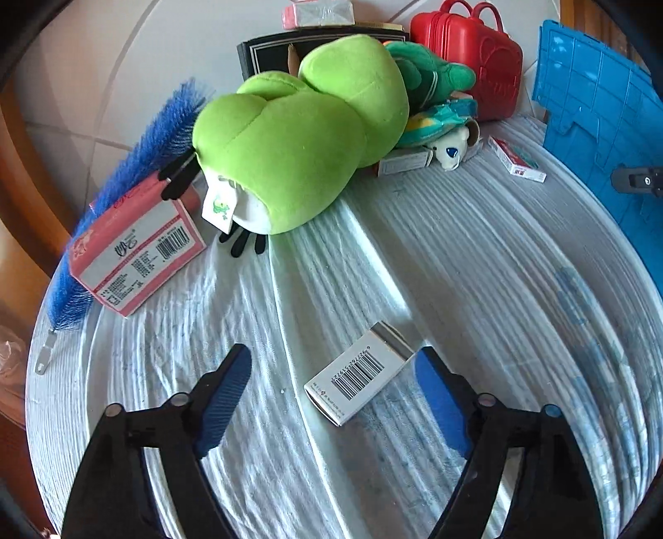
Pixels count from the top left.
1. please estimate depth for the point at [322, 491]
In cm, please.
11 centimetres.
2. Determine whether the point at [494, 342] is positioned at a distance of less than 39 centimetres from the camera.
Yep.
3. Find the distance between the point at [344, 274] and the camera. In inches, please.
8 inches.
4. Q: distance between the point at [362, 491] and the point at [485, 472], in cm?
11 centimetres.
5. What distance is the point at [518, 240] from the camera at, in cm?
21 centimetres.
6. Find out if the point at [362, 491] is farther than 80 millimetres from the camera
Yep.
